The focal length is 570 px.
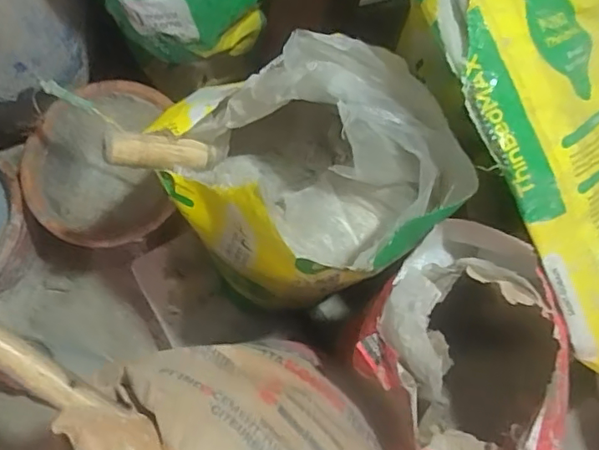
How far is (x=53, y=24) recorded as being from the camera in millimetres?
912

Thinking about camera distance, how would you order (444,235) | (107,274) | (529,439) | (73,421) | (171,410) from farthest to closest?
(107,274) > (444,235) > (529,439) > (171,410) > (73,421)

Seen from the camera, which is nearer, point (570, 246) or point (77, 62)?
point (570, 246)

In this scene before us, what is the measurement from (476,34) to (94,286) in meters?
0.855

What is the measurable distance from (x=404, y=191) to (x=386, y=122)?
0.122 metres

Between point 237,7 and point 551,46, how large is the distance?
467 mm

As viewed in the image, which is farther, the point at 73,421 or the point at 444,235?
the point at 444,235

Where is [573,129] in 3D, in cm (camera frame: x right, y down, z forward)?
(24.6, -8.6, 51.0)

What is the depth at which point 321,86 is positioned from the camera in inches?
21.76

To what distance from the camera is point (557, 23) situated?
531mm

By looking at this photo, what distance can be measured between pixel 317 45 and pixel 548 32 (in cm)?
20.9

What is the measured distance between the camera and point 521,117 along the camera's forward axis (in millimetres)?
499

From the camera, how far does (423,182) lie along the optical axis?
1.707 feet

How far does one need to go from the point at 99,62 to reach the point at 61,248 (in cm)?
36.1

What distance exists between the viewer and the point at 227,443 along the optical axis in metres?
0.447

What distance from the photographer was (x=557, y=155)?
50.8cm

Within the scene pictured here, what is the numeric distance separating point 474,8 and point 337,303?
57.8 centimetres

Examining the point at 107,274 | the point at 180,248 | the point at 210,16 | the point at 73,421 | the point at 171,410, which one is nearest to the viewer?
the point at 73,421

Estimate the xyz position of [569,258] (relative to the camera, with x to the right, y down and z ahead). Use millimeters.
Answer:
(249, 31, 524)

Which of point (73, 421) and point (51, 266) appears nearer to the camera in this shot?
point (73, 421)

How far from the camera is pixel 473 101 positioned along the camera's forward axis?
0.497 metres

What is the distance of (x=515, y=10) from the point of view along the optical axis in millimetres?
497

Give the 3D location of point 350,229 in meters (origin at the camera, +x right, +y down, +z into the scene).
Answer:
(0.055, 0.005, 0.612)
